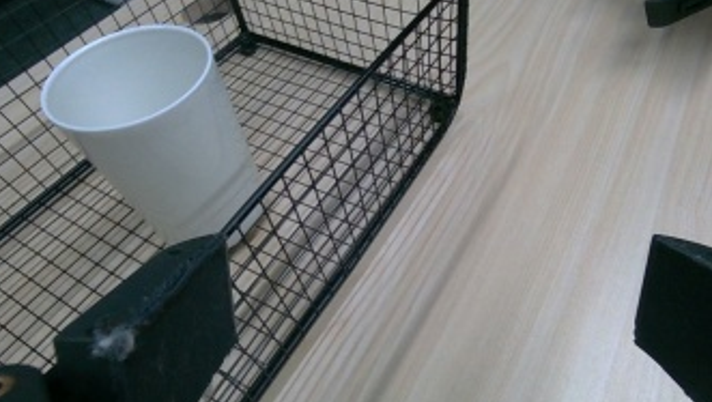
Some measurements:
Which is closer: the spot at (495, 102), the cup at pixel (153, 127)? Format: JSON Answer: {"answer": "cup at pixel (153, 127)"}
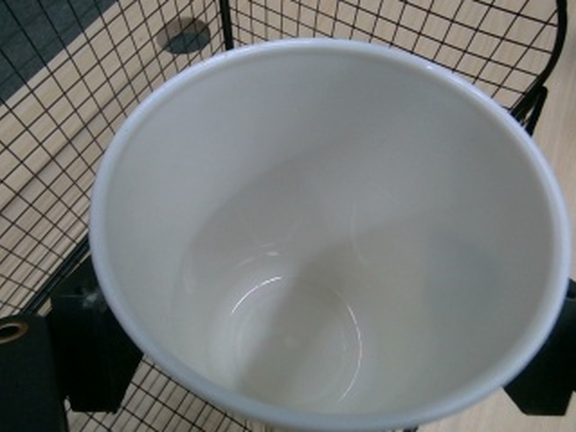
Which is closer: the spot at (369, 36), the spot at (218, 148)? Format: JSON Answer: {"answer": "spot at (218, 148)"}
